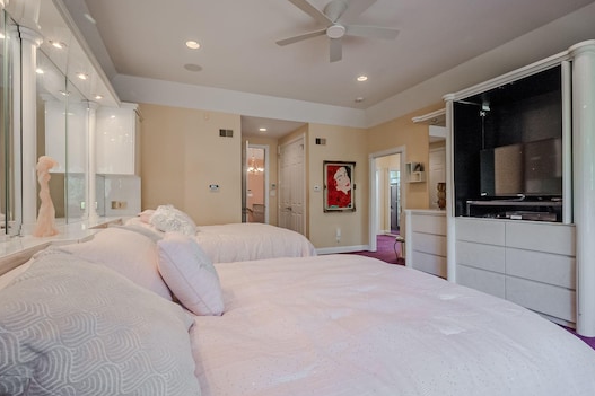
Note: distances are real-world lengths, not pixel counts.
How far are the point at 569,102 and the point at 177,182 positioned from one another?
470cm

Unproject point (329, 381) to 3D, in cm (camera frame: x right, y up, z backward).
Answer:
(8, -46, -68)

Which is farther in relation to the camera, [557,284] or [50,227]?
[557,284]

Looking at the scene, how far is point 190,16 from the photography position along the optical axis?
2695 mm

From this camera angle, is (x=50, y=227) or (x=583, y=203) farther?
(x=583, y=203)

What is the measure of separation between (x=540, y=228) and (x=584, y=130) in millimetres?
842

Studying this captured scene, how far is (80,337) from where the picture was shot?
1.58 ft

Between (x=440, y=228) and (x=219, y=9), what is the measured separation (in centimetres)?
343

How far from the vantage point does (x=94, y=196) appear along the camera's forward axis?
331cm

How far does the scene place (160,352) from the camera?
0.57m

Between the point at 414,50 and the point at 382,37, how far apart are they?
0.91 meters

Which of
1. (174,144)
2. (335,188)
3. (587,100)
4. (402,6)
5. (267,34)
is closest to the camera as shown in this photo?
(587,100)

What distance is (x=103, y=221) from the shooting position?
257cm

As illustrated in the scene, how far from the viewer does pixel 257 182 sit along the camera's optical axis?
8067 mm

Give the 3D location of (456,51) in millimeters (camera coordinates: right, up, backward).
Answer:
(1967, 1815, -3383)

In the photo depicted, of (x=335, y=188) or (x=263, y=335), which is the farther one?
(x=335, y=188)

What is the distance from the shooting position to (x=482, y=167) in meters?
3.14

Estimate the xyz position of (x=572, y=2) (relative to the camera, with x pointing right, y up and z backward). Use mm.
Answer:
(2522, 1789, -2510)

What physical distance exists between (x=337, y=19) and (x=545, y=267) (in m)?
2.91

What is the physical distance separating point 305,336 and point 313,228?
14.6ft

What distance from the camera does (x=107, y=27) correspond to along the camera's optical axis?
2.88 m

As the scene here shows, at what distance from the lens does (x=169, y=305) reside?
0.88 metres

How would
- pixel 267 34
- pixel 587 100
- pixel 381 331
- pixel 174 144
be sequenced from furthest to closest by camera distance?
1. pixel 174 144
2. pixel 267 34
3. pixel 587 100
4. pixel 381 331
